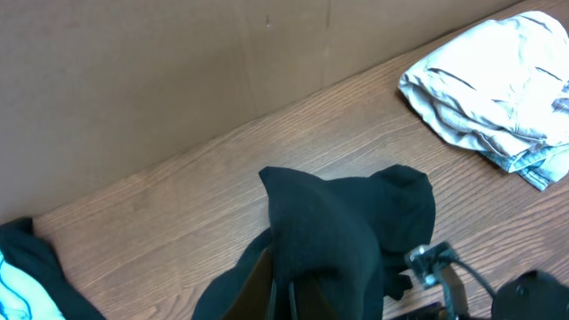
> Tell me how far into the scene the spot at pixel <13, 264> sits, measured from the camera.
The distance between the lens and the spot at pixel <13, 264> is 49.8cm.
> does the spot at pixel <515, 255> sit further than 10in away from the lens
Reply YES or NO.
YES
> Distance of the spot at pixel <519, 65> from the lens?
The distance from the camera to the spot at pixel <519, 65> is 49.3cm.
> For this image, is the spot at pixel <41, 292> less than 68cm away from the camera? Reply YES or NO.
YES
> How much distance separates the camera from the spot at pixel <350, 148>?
The camera is separated from the spot at pixel <350, 148> by 55.2cm.
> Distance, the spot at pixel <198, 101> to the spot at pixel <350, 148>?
The distance from the spot at pixel <198, 101> to the spot at pixel <350, 148> is 28.5cm.
